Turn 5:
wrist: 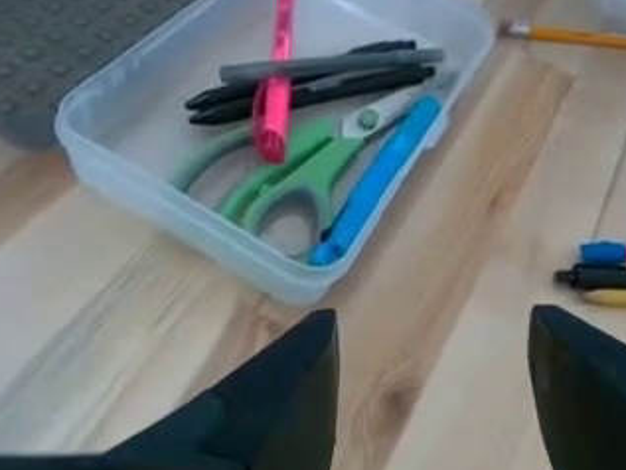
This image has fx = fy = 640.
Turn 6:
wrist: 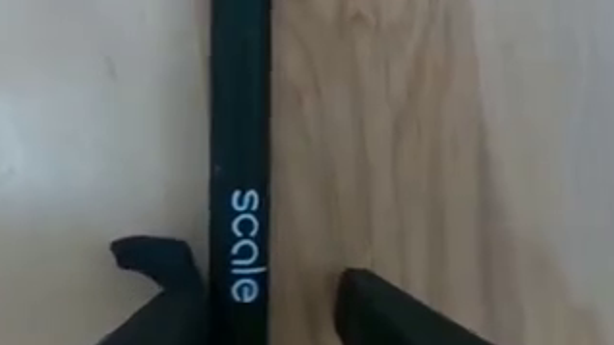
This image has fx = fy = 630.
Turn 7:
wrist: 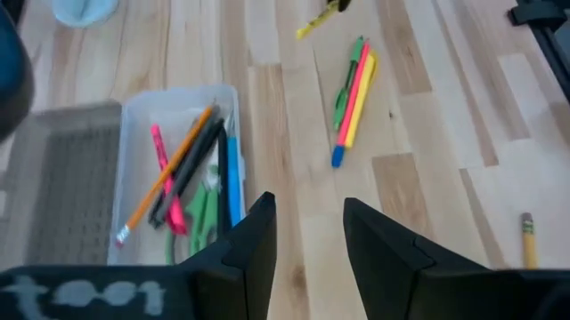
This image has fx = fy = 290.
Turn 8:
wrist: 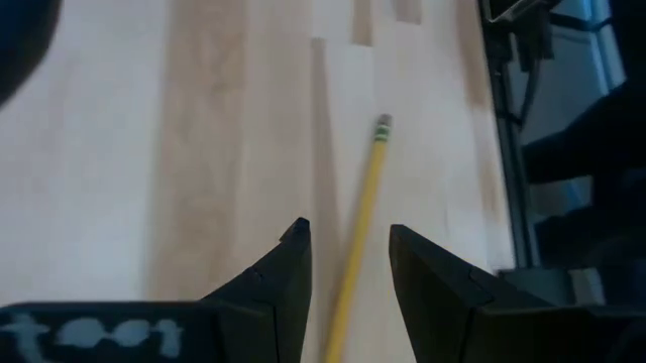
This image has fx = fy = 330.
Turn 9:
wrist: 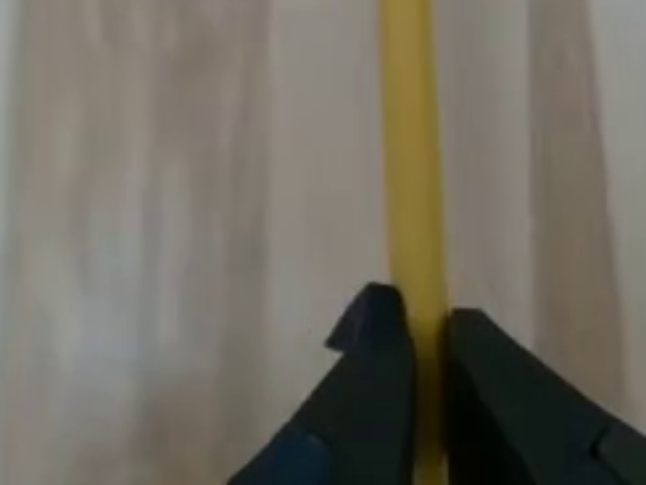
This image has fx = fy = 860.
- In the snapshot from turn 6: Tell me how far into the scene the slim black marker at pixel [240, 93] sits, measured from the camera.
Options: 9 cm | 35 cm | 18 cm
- 9 cm
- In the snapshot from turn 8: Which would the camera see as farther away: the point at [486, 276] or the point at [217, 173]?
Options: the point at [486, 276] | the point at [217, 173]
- the point at [217, 173]
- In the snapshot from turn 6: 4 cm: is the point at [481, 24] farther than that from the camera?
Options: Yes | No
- Yes
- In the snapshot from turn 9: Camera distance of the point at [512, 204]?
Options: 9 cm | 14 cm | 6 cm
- 14 cm
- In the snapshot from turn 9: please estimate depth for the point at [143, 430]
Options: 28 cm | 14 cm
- 14 cm
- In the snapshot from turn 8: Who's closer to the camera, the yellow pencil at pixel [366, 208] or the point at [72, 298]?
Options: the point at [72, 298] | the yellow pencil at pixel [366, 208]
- the point at [72, 298]
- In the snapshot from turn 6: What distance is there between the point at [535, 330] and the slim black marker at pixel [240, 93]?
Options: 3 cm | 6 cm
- 6 cm
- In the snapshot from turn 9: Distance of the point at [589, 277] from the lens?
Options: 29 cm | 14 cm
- 14 cm
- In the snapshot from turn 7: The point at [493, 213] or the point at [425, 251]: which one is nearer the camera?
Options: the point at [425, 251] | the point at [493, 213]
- the point at [425, 251]
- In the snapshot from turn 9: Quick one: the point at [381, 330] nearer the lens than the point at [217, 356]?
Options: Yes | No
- Yes
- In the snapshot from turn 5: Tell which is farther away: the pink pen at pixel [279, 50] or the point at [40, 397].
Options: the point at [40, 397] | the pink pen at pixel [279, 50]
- the pink pen at pixel [279, 50]
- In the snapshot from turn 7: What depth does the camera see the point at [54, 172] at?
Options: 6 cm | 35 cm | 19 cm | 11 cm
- 35 cm
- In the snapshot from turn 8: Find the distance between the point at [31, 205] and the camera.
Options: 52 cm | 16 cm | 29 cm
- 16 cm
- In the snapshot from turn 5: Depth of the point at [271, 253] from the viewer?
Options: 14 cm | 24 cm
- 24 cm
